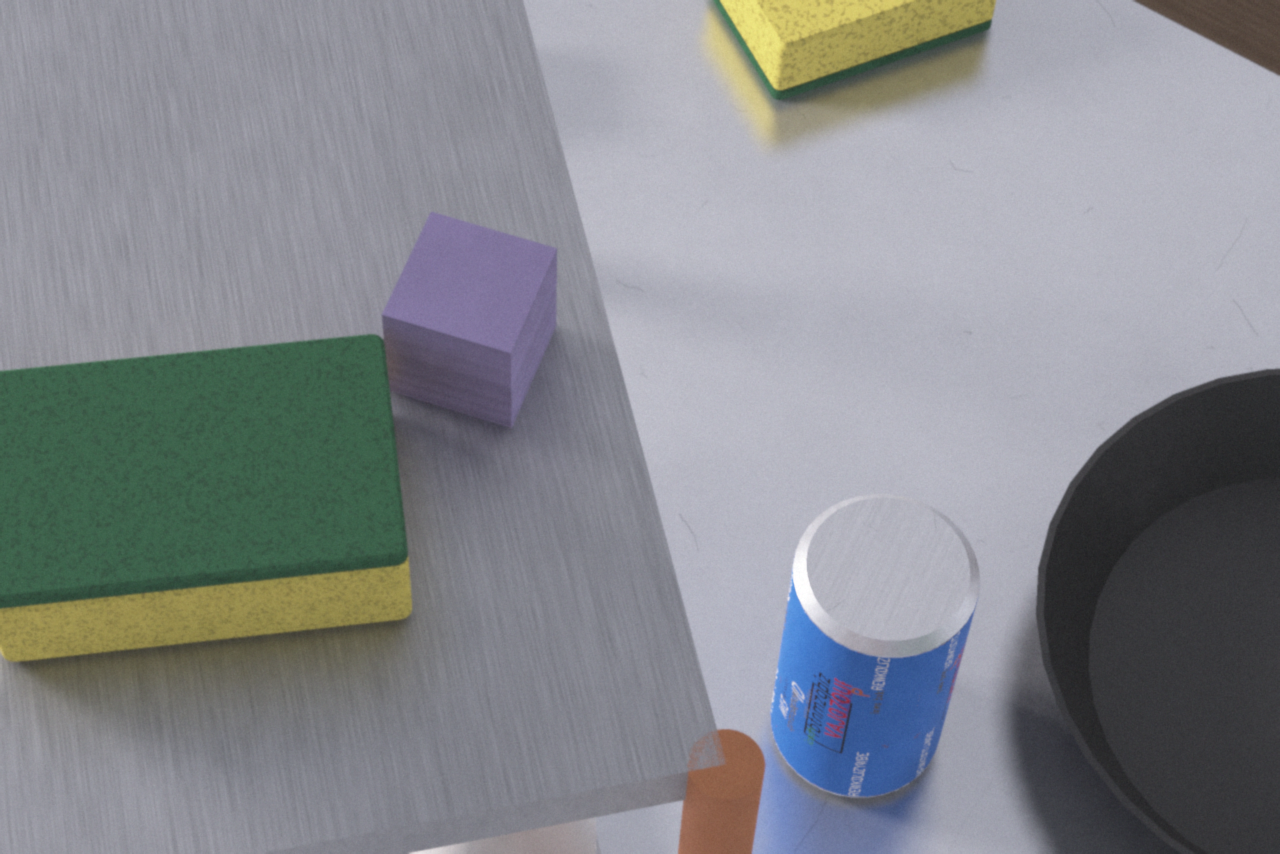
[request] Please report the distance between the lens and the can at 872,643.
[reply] 96.6 cm
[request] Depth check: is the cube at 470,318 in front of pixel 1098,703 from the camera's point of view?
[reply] Yes
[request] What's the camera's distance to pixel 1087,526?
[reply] 110.2 cm
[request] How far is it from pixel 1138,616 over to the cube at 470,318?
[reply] 46.0 cm
